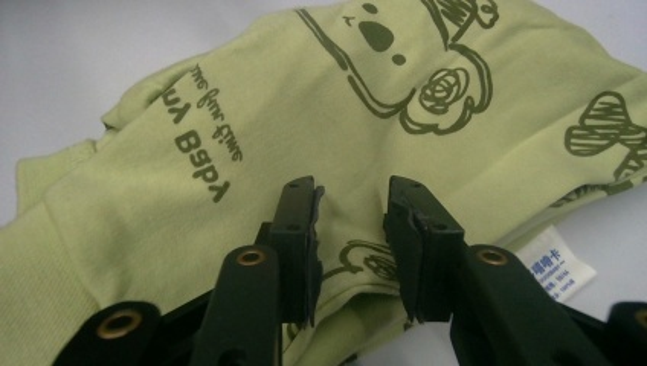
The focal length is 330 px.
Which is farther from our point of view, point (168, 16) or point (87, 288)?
point (168, 16)

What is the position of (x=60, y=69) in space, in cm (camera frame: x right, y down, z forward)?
(-14.2, -6.1, 17.8)

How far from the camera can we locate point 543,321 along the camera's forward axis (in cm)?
4.9

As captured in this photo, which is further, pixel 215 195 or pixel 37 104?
pixel 37 104

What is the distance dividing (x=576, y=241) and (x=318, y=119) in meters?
0.108

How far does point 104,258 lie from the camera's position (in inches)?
3.32

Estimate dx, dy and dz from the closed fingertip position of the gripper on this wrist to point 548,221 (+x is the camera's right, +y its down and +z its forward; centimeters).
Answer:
(7.6, 0.8, 1.1)

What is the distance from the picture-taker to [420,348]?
0.105 meters

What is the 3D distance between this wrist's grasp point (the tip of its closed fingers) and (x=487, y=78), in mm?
66

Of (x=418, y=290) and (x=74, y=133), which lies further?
(x=74, y=133)

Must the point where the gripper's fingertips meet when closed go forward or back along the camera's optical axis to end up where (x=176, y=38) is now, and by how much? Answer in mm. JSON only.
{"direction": "forward", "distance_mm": 76}

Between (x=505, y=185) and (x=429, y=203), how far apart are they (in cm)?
3.6

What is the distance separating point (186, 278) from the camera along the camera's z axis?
0.088 m

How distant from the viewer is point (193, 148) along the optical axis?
90 mm

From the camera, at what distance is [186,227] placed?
0.293ft

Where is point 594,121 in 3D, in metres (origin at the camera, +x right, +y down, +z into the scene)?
(0.093, -0.021, 0.113)

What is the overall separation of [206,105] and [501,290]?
0.082 metres

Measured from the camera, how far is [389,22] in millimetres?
123

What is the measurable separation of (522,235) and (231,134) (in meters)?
0.104

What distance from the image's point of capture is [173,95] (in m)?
0.093

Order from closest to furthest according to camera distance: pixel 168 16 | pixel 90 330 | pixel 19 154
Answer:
pixel 90 330 < pixel 19 154 < pixel 168 16

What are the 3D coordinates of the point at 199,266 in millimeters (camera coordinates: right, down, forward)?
(-33, 22, 89)

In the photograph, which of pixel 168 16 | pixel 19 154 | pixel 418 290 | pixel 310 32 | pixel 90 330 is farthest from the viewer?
pixel 168 16

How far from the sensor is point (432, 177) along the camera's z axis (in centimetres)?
10.2

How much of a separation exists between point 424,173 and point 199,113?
0.225 ft

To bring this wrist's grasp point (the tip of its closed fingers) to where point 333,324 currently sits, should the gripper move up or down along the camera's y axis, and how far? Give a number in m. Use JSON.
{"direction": "down", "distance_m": 0.032}

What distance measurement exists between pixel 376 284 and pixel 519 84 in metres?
0.083
